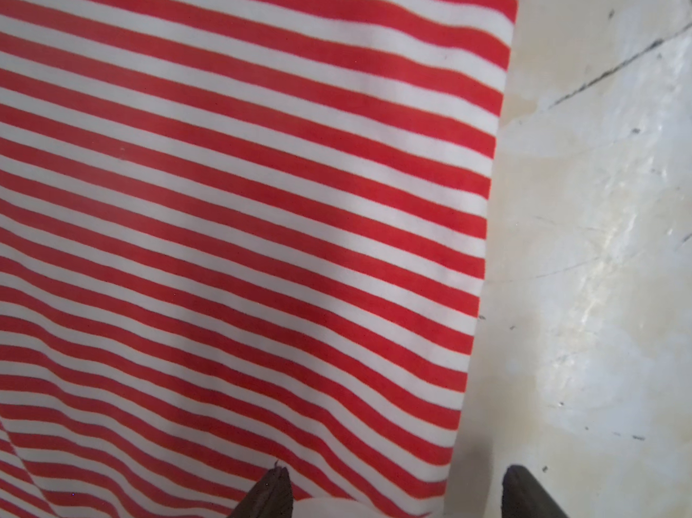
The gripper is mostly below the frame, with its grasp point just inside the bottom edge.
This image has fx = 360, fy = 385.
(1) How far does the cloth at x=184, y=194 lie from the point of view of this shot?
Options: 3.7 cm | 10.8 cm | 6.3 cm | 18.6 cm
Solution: 10.8 cm
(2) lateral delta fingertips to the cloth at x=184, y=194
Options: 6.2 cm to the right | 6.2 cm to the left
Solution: 6.2 cm to the left
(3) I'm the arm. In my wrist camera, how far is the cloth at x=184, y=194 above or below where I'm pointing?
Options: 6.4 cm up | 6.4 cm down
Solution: 6.4 cm up
